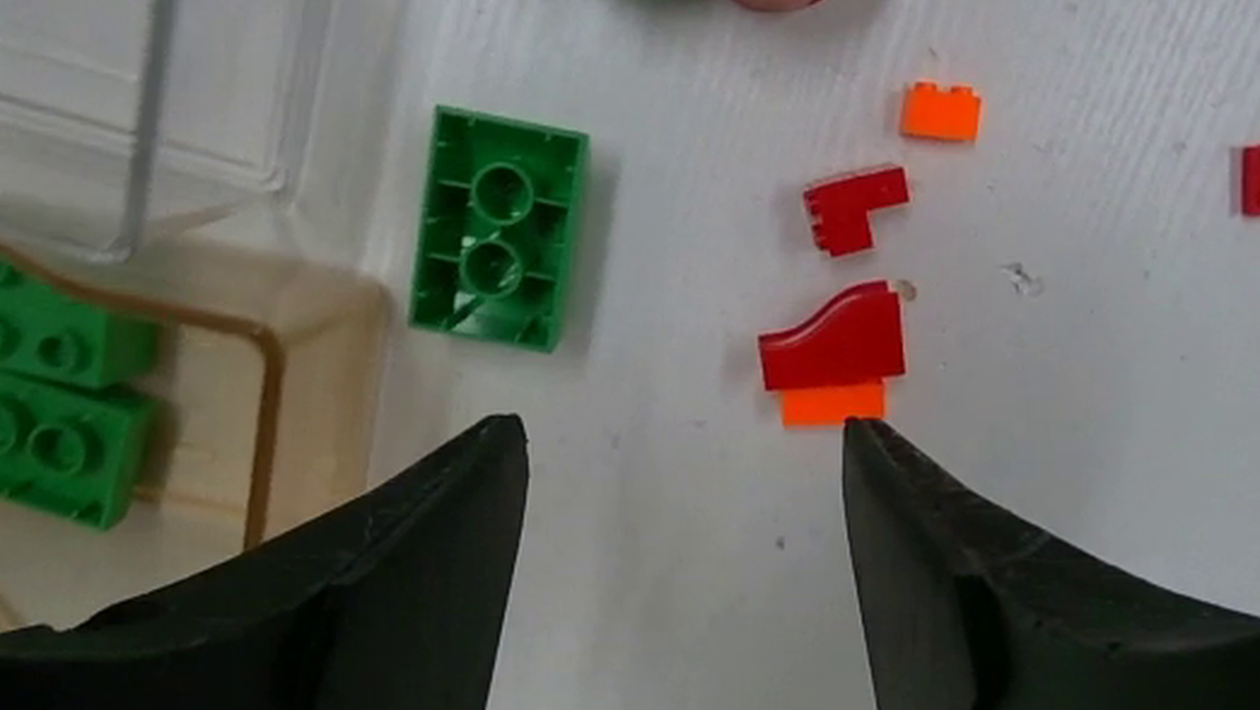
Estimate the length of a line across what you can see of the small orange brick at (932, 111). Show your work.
True size ≈ 1.8 cm
Edge pixels: (898, 107), (982, 118)
Size in pixels = √((982 − 898)² + (118 − 107)²) = 85 px
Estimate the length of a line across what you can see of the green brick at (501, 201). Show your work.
True size ≈ 4.7 cm
Edge pixels: (482, 338), (513, 121)
Size in pixels = √((513 − 482)² + (338 − 121)²) = 219 px
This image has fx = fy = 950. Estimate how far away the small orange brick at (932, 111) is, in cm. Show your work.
Depth = focal length × true size ÷ size in pixels = 950 × 1.8 ÷ 85 = 20.1 cm
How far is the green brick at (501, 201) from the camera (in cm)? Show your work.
Depth = focal length × true size ÷ size in pixels = 950 × 4.7 ÷ 219 = 20.4 cm
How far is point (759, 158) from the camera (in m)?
0.216
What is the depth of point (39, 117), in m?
0.213
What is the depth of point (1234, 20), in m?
0.209
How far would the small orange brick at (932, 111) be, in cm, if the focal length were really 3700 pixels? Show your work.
Depth = focal length × true size ÷ size in pixels = 3700 × 1.8 ÷ 85 = 78.4 cm
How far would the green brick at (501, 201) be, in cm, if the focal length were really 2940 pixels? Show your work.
Depth = focal length × true size ÷ size in pixels = 2940 × 4.7 ÷ 219 = 63.1 cm
